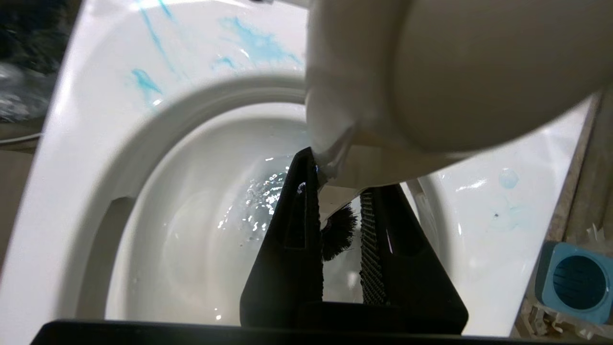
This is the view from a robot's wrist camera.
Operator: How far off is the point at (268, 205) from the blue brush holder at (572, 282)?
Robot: 48.4 cm
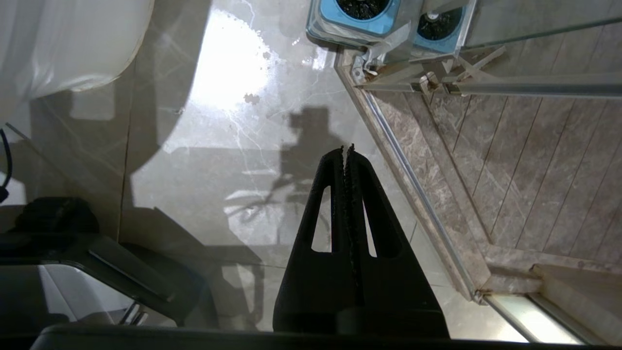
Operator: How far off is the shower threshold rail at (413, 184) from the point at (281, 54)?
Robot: 35.7 cm
